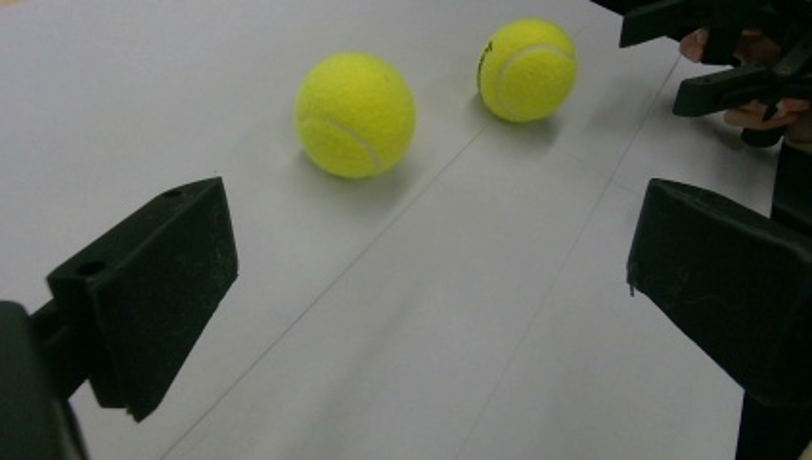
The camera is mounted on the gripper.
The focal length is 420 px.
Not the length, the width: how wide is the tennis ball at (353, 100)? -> The tennis ball at (353, 100) measures 61 millimetres across.
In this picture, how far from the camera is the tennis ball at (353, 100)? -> The z-distance from the camera to the tennis ball at (353, 100) is 199 millimetres.
